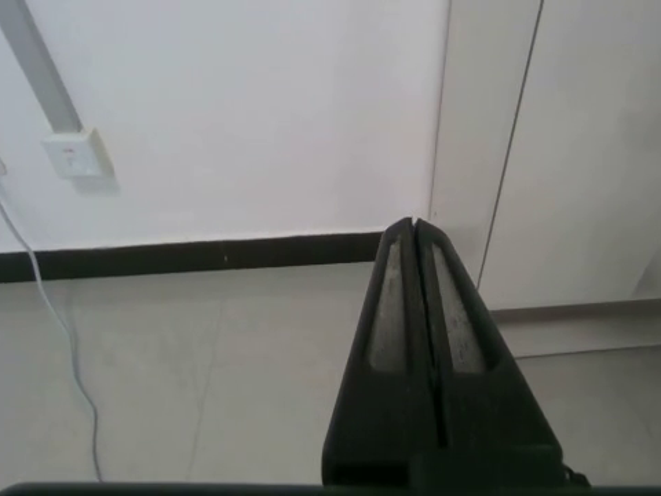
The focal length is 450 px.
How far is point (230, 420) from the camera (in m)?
0.694
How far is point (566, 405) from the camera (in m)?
0.731
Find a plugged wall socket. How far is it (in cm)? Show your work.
Position in the image: (77, 152)
Endpoints: (74, 134), (80, 176)
Size in pixels = √((80 - 74)² + (176 - 134)²) = 42 px
Actual size ≈ 6.9 cm
Distance = focal length · actual size / size in pixels = 450 · 6.9 / 42 = 73.9 cm
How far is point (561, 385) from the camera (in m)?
0.756
